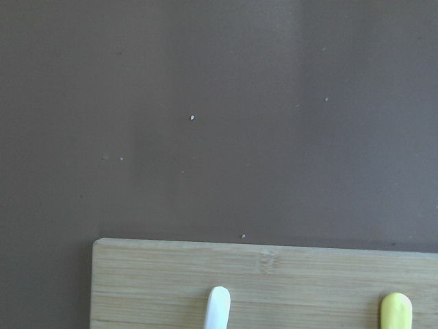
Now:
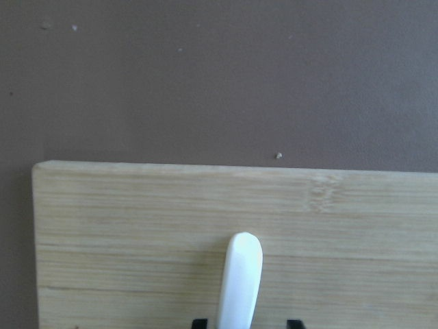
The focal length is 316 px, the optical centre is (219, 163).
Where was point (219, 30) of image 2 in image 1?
[206, 160]
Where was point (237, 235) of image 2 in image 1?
[215, 288]
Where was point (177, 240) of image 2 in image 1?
[178, 290]
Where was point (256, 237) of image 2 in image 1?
[227, 289]
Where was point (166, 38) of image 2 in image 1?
[175, 165]
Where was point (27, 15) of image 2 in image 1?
[94, 151]
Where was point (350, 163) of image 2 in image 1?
[288, 241]
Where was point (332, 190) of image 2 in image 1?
[273, 260]
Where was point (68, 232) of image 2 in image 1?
[112, 284]
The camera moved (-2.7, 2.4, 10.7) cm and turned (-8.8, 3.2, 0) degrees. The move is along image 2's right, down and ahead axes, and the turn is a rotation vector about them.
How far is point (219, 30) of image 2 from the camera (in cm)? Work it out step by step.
Match in image 1: (206, 160)
Lens distortion: small
Corrected for the turn = (206, 160) rotated by (8.8, -3.2, 0) degrees = (188, 111)
Shift in y = 111 − 30 = 81 px
Pixels from centre = 111 − 163 = -52 px
Depth = (focal length × move down − pixels from centre × move ahead) ÷ shift = (316 × 2.4 − (-52) × 10.7) ÷ 81 = (758.4 − (-556.4)) ÷ 81 = 1314.8 ÷ 81 = 16.2 cm
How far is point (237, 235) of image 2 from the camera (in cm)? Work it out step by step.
Match in image 1: (215, 288)
Lens distortion: small
Corrected for the turn = (215, 288) rotated by (8.8, -3.2, 0) degrees = (198, 235)
Shift in x = 198 − 237 = -39 px
Pixels from centre = 198 − 219 = -21 px
Depth = (focal length × move right − pixels from centre × move ahead) ÷ shift = (316 × (-2.7) − (-21) × 10.7) ÷ (-39) = (-853.2 − (-224.7)) ÷ (-39) = -628.5 ÷ (-39) = 16.1 cm
